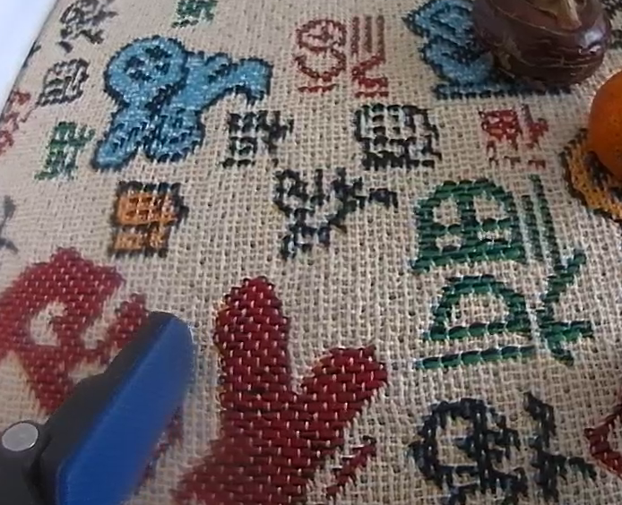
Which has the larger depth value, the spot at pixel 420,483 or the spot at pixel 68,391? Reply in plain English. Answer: Checking the spot at pixel 420,483 against the spot at pixel 68,391, the farther from the camera turns out to be the spot at pixel 68,391.
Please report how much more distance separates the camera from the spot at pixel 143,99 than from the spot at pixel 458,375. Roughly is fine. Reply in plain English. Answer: Subtracting the depth of the spot at pixel 458,375 from that of the spot at pixel 143,99 gives 6 cm.
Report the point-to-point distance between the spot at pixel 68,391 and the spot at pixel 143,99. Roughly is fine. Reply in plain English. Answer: In the real scene, the spot at pixel 68,391 and the spot at pixel 143,99 are separated by 9 cm, point to point.
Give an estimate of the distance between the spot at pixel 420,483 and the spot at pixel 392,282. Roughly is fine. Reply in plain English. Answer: Measured point to point, the spot at pixel 420,483 and the spot at pixel 392,282 are 5 cm apart.
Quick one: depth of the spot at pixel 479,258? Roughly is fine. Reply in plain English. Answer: From the lens, the spot at pixel 479,258 is about 12 cm away.
